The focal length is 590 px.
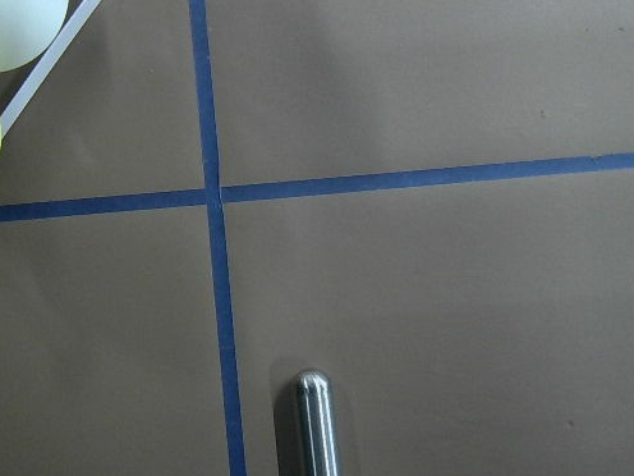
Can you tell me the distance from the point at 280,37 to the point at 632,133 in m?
0.223

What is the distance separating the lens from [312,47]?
0.363 meters

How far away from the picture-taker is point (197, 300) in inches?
14.06

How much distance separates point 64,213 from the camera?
13.95 inches

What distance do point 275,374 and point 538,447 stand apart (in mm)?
167

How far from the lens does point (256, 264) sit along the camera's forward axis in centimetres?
35.9

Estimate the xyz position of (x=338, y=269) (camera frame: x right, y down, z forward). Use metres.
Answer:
(0.013, 0.019, 0.362)

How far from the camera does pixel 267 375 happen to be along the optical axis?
358 millimetres

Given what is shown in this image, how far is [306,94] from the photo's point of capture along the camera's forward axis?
0.363m

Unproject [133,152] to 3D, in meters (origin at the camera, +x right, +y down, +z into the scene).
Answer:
(-0.111, -0.051, 0.357)

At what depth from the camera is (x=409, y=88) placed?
366mm

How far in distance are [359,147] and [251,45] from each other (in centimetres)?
9.0

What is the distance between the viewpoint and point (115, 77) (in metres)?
0.357

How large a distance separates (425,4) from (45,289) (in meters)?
0.287

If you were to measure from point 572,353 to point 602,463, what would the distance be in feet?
0.231

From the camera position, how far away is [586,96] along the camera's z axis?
14.62 inches

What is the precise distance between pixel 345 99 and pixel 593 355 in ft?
0.715

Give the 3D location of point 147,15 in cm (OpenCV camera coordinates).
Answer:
(-10.2, -13.4, 35.9)
